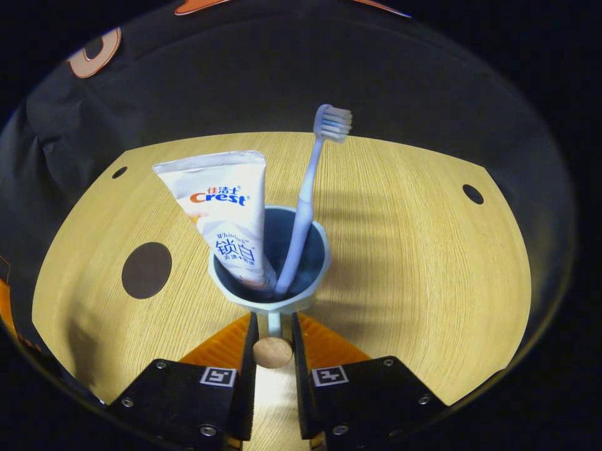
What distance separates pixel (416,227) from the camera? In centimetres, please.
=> That's 25.2 centimetres.
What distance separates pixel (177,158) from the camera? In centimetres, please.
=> That's 36.0 centimetres.
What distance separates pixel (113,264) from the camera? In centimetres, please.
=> That's 20.8 centimetres.
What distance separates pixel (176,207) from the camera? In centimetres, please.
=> That's 27.5 centimetres.
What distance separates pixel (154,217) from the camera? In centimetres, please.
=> That's 26.3 centimetres.
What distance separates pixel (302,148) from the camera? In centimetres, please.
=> That's 35.8 centimetres.
